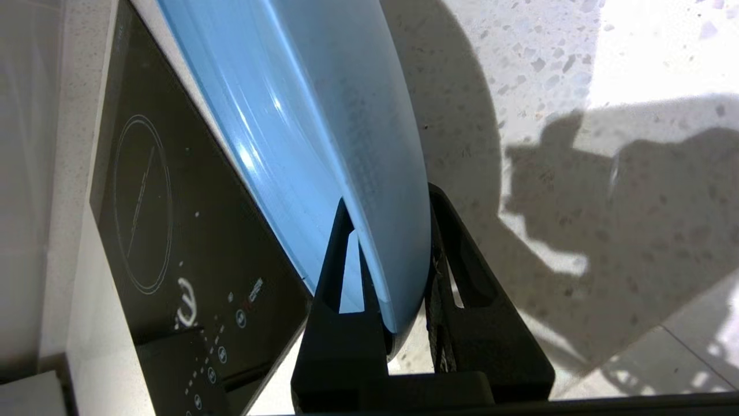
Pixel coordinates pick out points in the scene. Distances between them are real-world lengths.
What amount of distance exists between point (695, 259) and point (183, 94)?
34.3cm

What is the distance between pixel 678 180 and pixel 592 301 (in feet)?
0.13

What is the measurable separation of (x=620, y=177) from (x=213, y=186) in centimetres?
25.8

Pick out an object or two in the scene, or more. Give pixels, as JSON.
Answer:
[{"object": "black cooktop", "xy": [190, 242]}, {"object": "blue plate", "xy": [323, 127]}, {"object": "worktop", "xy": [548, 58]}]

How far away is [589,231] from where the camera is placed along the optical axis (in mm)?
113

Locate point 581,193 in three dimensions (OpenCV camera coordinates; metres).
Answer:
(0.065, -0.006, 0.114)

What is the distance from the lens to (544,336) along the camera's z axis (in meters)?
0.12

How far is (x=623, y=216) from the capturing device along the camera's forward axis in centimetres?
10.7

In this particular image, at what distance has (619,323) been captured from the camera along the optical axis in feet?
0.36

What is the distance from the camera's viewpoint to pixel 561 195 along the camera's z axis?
11.8 cm

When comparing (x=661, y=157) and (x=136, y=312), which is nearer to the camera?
(x=661, y=157)

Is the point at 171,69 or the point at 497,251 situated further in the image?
the point at 171,69

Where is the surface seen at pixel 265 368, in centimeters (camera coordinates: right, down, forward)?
(-6.7, 10.0, 24.3)

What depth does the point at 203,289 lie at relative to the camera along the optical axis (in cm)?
30.1

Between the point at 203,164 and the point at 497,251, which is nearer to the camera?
the point at 497,251

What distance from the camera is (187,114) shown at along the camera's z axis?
311mm
